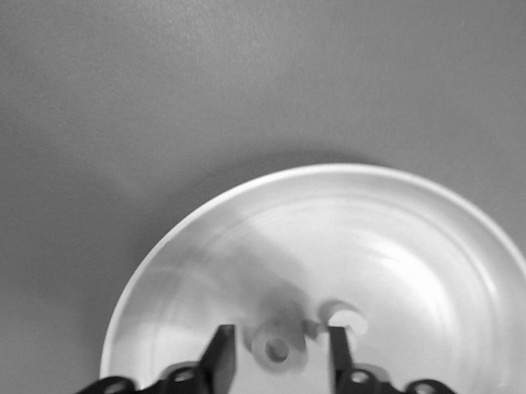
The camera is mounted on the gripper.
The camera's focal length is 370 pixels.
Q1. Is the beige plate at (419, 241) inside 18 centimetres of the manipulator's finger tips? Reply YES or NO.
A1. YES

